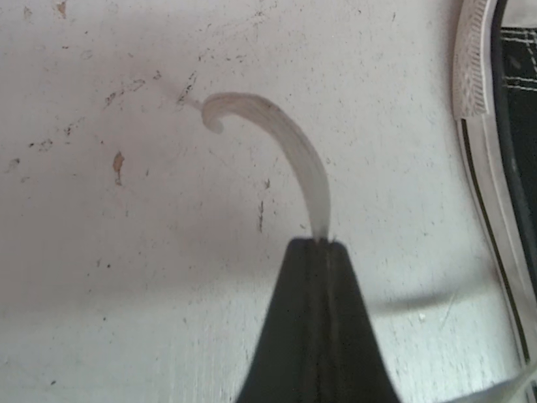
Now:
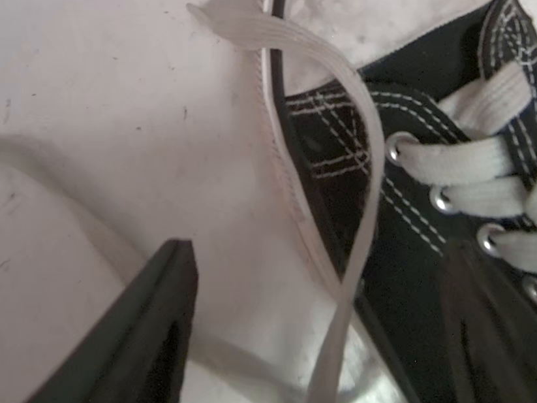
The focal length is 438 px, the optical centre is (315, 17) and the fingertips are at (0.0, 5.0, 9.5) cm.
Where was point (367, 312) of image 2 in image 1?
[517, 193]
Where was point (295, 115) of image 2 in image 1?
[506, 40]
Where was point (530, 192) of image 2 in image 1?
out of view
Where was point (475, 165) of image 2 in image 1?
out of view
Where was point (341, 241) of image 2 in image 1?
[512, 135]
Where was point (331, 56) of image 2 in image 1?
out of view
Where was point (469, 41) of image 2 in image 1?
out of view
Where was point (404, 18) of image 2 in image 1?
out of view
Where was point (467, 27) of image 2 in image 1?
out of view
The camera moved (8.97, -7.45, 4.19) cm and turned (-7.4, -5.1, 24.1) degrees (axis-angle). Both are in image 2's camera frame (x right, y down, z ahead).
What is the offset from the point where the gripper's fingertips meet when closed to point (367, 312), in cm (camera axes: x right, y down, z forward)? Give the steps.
Match in image 1: (517, 193)
Lens distortion: small
Corrected for the turn = (517, 193) rotated by (7.4, 5.1, -24.1) degrees = (603, 33)
Disparity in y = 33 - 312 = -279 px
Pixels from centre = 33 - 17 = 16 px
Depth = (focal length * move down - pixels from centre * move ahead) / disparity = (438 * (-7.45) - 16 * 4.19) / (-279) = (-3263.1 - 67.04) / (-279) = -3330.14 / (-279) = 11.9 cm
Right of the camera ≈ 1.4 cm
Down from the camera ≈ 7.5 cm
Offset = (right, down, depth) - fingertips = (1.4, 7.5, 11.9) - (0.0, 5.0, 9.5) = (1.4, 2.5, 2.4) cm
Would closing now pinch that exact spot? no
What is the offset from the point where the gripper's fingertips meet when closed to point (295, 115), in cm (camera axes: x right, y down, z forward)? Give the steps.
Match in image 1: (506, 40)
Lens distortion: small
Corrected for the turn = (506, 40) rotated by (7.4, 5.1, -24.1) degrees = (536, -109)
Disparity in x = 536 - 295 = 241 px
Pixels from centre = 536 - 315 = 221 px
Depth = (focal length * move right - pixels from centre * move ahead) / disparity = (438 * 8.97 - 221 * 4.19) / 241 = (3928.86 - 925.99) / 241 = 3002.87 / 241 = 12.5 cm
Right of the camera ≈ -0.5 cm
Down from the camera ≈ 2.6 cm
Offset = (right, down, depth) - fingertips = (-0.5, 2.6, 12.5) - (0.0, 5.0, 9.5) = (-0.5, -2.4, 3.0) cm
Would closing now pinch that exact spot? no
